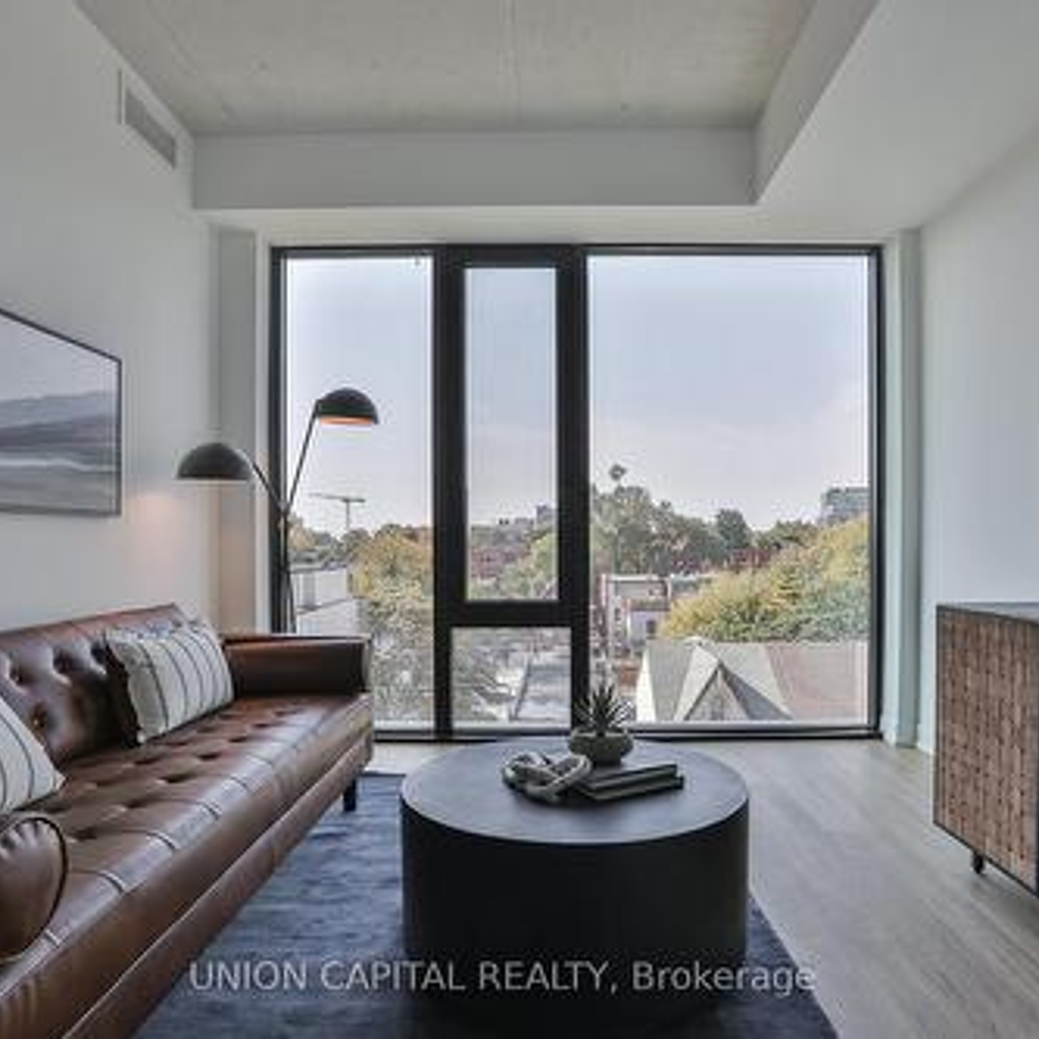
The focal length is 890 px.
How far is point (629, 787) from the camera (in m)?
2.176
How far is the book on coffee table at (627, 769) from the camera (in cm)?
225.7
